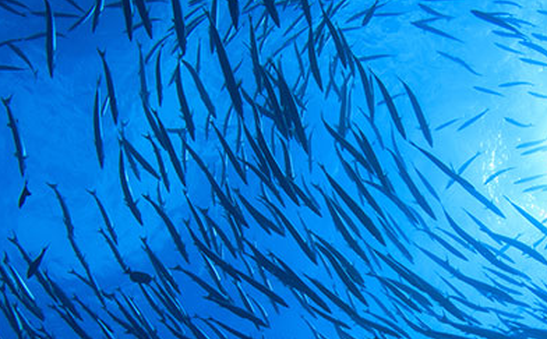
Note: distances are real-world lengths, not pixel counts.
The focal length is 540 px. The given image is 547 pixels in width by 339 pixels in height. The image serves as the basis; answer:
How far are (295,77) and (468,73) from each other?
323cm

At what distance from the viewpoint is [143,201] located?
1146 cm

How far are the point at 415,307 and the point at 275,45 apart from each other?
4921mm

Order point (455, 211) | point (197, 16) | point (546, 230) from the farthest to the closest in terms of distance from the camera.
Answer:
point (455, 211), point (197, 16), point (546, 230)

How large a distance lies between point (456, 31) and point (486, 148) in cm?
233

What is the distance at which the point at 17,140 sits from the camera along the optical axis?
5420 millimetres

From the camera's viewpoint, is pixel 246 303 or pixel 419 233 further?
pixel 419 233

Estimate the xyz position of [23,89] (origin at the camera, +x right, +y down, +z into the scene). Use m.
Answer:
(-4.12, -1.26, 10.70)

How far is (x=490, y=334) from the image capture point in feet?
19.4

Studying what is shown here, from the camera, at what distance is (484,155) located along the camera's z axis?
10.4m

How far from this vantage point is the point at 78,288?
41.3ft

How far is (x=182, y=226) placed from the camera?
1157 cm

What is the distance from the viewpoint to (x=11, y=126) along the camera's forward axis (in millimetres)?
5489

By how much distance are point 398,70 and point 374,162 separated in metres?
4.82

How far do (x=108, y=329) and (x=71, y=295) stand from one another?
6.52m

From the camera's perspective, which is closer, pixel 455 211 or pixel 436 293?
pixel 436 293

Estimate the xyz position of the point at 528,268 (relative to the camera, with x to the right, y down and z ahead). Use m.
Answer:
(5.80, 2.22, 11.26)

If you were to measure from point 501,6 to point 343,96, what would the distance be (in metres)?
4.82

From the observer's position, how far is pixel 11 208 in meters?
11.7

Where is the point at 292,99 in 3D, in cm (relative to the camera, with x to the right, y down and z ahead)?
(22, -62, 519)

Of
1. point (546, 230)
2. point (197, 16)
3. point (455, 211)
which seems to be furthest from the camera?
point (455, 211)

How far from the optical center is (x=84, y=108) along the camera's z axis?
10.7 metres

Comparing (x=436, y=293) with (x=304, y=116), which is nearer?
(x=436, y=293)
